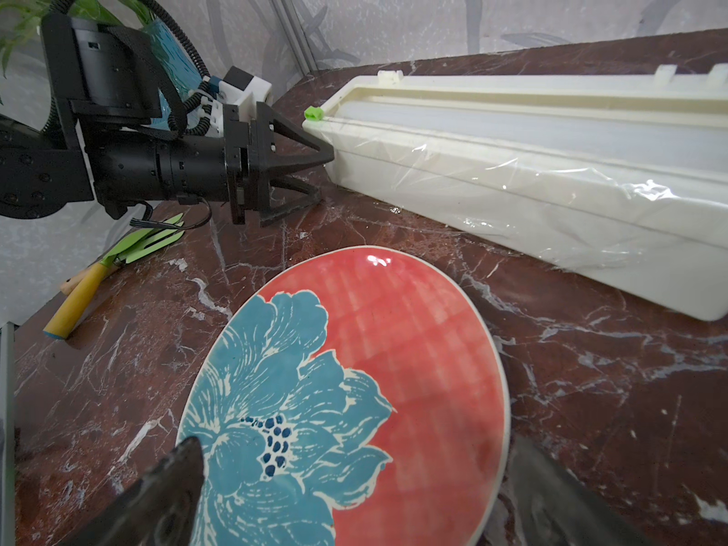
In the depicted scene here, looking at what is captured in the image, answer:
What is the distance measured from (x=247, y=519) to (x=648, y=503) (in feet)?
0.661

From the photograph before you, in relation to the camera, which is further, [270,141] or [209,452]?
[270,141]

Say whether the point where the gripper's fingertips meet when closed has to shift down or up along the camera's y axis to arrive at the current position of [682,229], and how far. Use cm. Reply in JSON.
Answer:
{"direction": "up", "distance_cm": 7.0}

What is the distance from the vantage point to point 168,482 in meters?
0.075

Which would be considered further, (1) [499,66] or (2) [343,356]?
(1) [499,66]

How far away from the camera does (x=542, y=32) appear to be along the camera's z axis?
0.417 meters

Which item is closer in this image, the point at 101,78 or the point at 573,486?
the point at 573,486

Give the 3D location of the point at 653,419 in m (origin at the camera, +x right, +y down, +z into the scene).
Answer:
(0.144, 0.068, 0.157)

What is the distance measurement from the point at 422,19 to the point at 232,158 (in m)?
0.428

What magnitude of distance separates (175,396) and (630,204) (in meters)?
0.348

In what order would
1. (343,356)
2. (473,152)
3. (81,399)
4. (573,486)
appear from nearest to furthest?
1. (573,486)
2. (473,152)
3. (343,356)
4. (81,399)

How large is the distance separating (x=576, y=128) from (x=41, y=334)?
0.658m

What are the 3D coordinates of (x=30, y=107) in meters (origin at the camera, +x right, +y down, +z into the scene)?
(-0.490, -0.227, 0.433)

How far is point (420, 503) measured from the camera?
0.153 metres

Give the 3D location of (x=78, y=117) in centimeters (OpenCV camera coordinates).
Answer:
(-21.5, -10.9, 22.3)

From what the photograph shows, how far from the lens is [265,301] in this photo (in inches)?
10.44

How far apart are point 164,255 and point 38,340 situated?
0.679 ft

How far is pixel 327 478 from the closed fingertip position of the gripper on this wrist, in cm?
10.5

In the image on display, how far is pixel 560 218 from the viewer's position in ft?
0.604

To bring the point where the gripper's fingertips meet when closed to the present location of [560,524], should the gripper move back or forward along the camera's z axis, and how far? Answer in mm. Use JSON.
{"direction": "back", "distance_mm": 20}

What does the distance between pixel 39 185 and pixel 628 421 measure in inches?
15.54

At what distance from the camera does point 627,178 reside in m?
0.150

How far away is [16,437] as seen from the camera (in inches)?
12.39

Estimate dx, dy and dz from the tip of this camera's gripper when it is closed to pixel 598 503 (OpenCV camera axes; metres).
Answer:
(0.054, -0.004, -0.026)

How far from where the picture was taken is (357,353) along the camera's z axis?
22.1 cm

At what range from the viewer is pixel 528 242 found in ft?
0.713

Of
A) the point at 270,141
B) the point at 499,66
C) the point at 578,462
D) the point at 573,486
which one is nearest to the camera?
the point at 573,486
